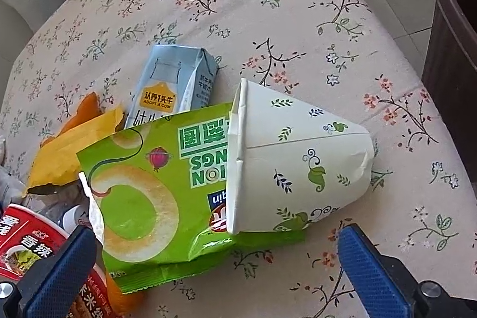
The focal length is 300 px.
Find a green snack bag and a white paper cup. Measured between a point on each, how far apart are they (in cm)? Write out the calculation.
Green snack bag: at (156, 176), depth ≈ 19.2 cm
White paper cup: at (297, 163), depth ≈ 15.0 cm
Gap in the image plane ≈ 8.3 cm
Depth gap = 19.2 - 15.0 = 4.2 cm
Total distance = √(gap in the image plane² + depth gap²) = √(8.3² + 4.2²) = 9.3 cm
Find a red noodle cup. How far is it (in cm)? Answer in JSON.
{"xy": [25, 236], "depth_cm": 18.7}
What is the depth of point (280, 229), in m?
0.160
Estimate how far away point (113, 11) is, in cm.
34.4
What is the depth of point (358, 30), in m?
0.202
